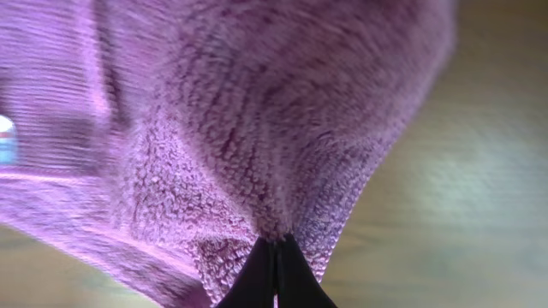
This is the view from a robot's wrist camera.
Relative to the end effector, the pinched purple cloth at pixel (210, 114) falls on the left.
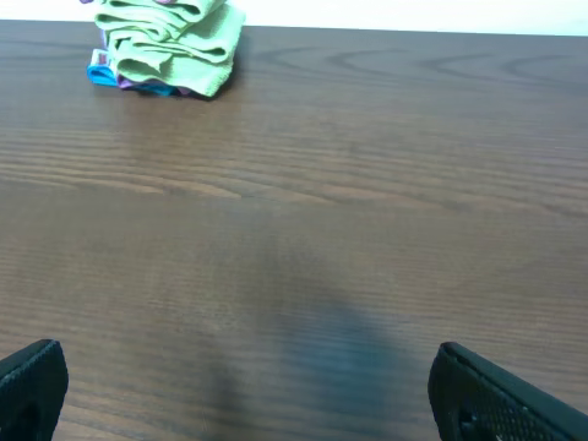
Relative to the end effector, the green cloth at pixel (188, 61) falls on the left.
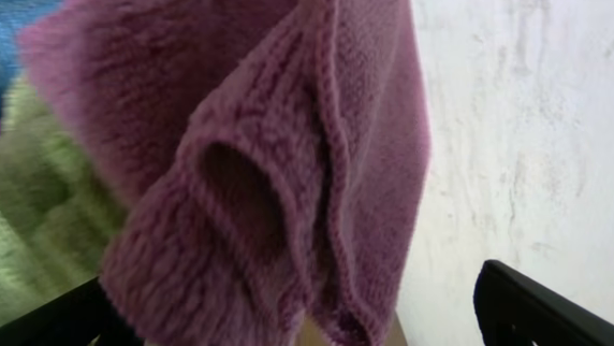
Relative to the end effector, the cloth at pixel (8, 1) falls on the left.
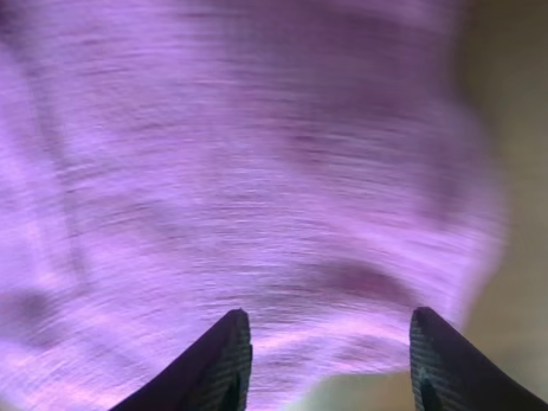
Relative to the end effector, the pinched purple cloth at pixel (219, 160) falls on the left.
